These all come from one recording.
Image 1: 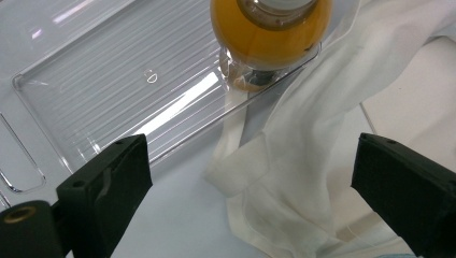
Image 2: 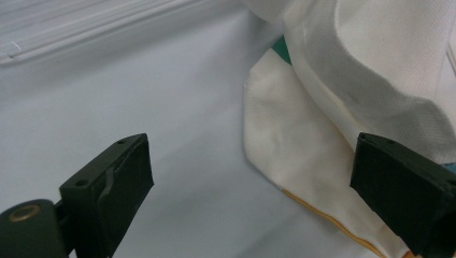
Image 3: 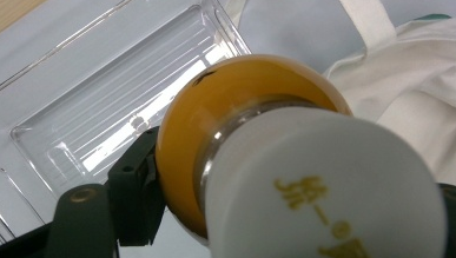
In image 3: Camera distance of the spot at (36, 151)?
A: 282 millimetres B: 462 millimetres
A
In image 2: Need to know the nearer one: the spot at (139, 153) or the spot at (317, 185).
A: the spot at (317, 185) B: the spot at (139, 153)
B
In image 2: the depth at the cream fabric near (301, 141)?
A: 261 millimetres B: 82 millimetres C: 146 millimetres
C
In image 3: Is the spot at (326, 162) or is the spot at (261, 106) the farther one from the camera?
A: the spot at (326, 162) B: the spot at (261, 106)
B
